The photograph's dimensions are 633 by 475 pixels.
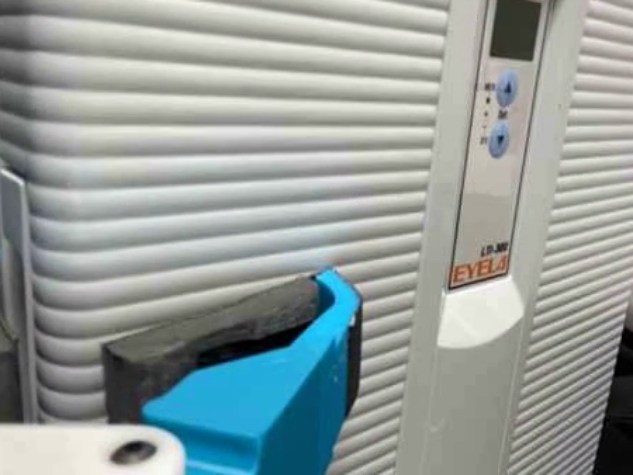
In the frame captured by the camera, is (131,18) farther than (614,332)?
No

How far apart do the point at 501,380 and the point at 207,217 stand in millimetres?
172

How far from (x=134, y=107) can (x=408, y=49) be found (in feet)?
0.288

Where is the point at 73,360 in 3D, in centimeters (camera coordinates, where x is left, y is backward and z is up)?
(5.9, -15.6, -3.0)

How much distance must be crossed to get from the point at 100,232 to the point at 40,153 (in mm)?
22

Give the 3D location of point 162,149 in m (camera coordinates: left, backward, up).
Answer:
(0.037, -0.153, 0.021)

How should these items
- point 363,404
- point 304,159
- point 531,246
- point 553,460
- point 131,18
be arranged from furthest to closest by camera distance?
point 553,460
point 531,246
point 363,404
point 304,159
point 131,18

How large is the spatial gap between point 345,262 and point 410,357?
55 millimetres

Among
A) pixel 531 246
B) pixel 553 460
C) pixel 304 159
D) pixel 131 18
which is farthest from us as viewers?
pixel 553 460

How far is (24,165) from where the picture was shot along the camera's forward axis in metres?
0.149

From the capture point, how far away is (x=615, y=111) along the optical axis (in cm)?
28.8

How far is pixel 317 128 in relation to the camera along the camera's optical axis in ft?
0.585

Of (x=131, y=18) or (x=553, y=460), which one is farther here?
(x=553, y=460)

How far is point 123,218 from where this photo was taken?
0.153m

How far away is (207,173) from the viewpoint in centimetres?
16.1

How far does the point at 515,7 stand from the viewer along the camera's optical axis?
0.222 metres

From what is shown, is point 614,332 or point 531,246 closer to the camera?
point 531,246

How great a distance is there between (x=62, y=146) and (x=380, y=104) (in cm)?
9.2

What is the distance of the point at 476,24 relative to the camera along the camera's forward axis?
20.8 centimetres

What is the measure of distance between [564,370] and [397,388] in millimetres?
134

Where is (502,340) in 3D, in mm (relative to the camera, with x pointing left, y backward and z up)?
(-79, -269, -44)

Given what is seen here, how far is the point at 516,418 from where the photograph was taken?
0.301 m

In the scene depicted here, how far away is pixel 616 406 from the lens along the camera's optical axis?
597 millimetres
